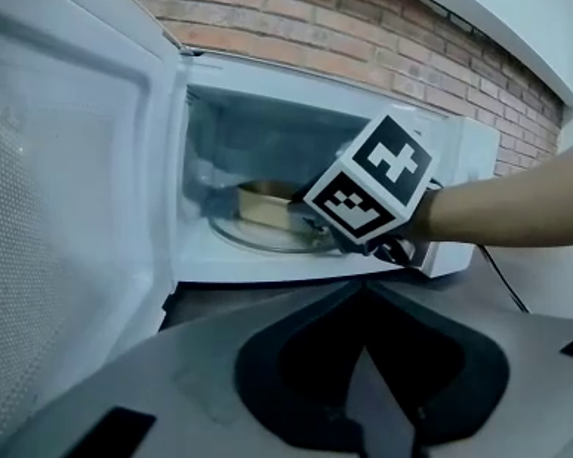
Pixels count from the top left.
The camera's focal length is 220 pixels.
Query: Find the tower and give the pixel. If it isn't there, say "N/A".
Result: N/A
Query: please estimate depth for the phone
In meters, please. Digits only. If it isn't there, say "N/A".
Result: N/A
Query: What's the z-distance of the shallow tan container from the camera, in meters? Digits only. If it isn't there, say "N/A".
Result: 0.326
